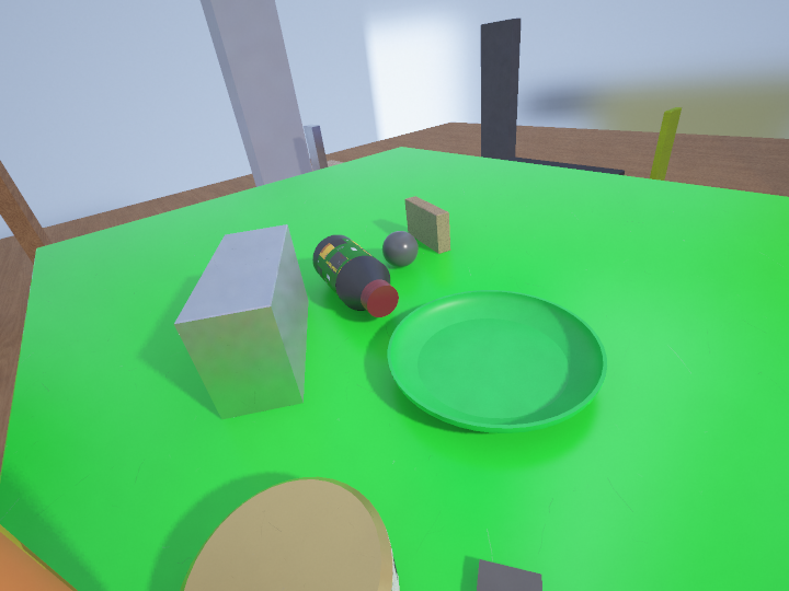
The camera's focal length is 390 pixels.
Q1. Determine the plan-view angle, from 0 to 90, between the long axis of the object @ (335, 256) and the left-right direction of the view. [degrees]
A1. 61

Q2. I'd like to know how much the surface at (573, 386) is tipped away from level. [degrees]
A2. 22

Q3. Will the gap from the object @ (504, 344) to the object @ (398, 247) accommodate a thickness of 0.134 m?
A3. nope

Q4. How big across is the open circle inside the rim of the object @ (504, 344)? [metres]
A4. 0.143

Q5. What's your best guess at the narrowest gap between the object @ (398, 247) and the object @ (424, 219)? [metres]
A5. 0.027

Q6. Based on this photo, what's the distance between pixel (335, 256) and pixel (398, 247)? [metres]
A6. 0.075

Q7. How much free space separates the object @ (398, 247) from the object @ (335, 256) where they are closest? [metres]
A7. 0.023

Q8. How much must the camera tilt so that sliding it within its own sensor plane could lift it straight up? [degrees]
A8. 31

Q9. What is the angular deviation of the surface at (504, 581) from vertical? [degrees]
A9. 90

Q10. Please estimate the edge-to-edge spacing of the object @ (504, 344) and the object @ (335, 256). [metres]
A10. 0.020

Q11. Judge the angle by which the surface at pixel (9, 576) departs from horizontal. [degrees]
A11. 90

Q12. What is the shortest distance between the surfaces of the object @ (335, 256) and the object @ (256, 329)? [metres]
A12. 0.019

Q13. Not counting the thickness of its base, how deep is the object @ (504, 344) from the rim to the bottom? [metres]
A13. 0.016

